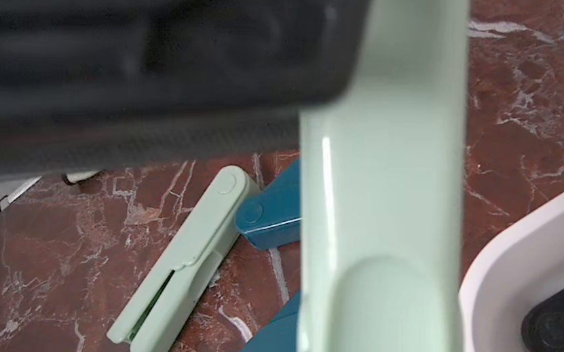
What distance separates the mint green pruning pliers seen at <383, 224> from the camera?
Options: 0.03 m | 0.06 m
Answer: 0.06 m
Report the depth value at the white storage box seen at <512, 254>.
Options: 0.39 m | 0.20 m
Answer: 0.20 m
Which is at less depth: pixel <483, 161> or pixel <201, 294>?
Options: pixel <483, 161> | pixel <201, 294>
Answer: pixel <483, 161>
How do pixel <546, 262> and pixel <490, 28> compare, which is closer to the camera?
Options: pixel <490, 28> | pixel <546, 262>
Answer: pixel <546, 262>
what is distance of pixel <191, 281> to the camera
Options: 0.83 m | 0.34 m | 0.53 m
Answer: 0.34 m
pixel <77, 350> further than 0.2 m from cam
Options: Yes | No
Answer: Yes
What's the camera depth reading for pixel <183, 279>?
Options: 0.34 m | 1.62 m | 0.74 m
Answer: 0.34 m
